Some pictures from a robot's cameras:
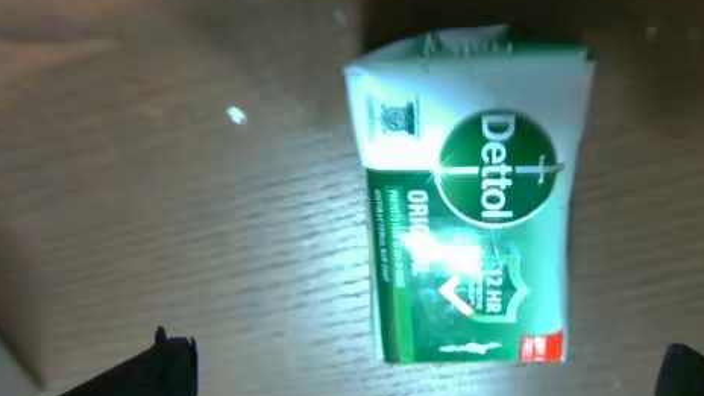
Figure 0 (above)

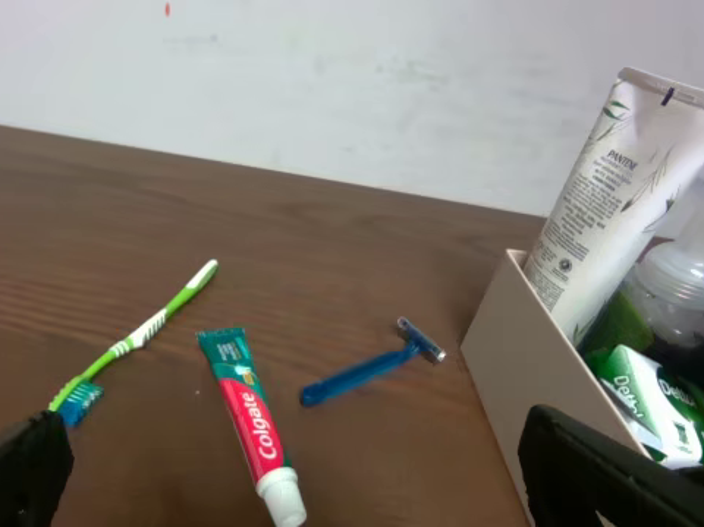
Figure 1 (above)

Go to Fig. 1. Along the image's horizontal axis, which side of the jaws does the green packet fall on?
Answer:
right
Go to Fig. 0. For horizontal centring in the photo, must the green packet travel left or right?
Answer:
left
